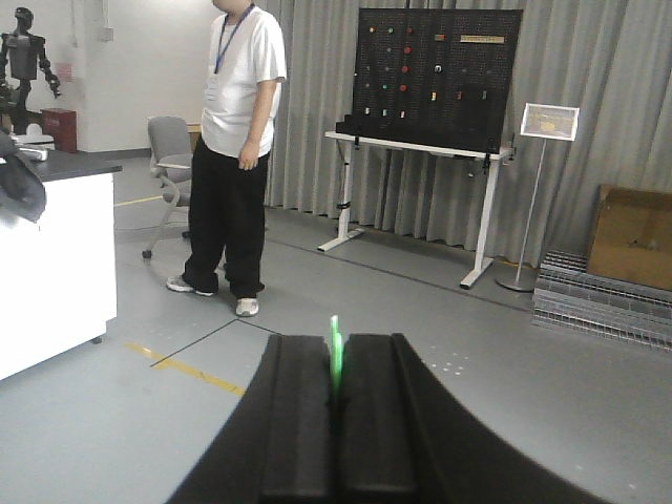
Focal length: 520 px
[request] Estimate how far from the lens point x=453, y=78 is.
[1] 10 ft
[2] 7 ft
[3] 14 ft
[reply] [1] 10 ft
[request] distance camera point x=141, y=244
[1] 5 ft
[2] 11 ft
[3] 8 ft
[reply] [2] 11 ft
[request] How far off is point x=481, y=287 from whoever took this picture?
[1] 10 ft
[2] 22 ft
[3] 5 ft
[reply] [1] 10 ft
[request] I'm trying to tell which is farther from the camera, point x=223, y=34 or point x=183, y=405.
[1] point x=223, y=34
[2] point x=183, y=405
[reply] [1] point x=223, y=34
